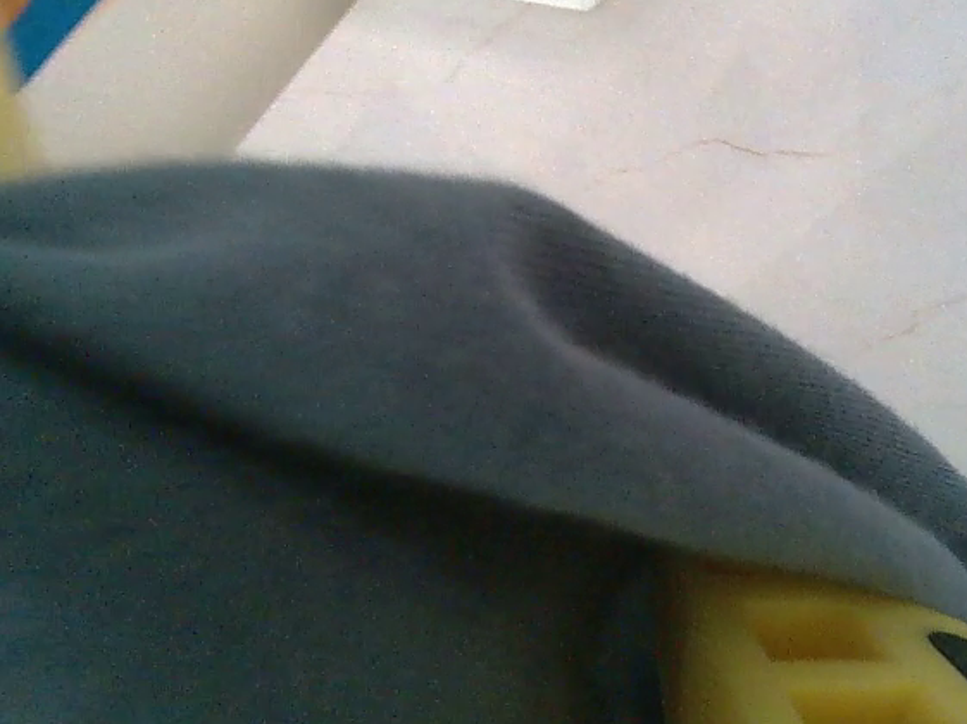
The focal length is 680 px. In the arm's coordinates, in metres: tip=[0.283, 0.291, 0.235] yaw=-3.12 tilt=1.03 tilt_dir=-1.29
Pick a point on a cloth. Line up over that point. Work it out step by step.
Cloth: at (357, 442)
Going straight down, the gripper lands at: (558, 559)
Error right in the picture ≈ 0.002 m
Error up in the picture ≈ 0.001 m
Picture right, in the arm's axes = (cos(yaw), sin(yaw)) = (cos(-3.12), sin(-3.12)) = (-1.000, -0.022)
Picture up, in the arm's axes = (-sin(yaw), cos(yaw)) = (0.022, -1.000)
Move = error right · picture right + error up · picture up = 0.002 · (-1.000, -0.022) + 0.001 · (0.022, -1.000) = (-0.002, -0.001) m
Target = tip + move = (0.283, 0.291) + (-0.002, -0.001) = (0.281, 0.290) m
Length of the move = √((-0.002)² + (-0.001)²) = 0.002 m
Lined up already (within 0.02 m)? 0.002 < 0.02, so yes
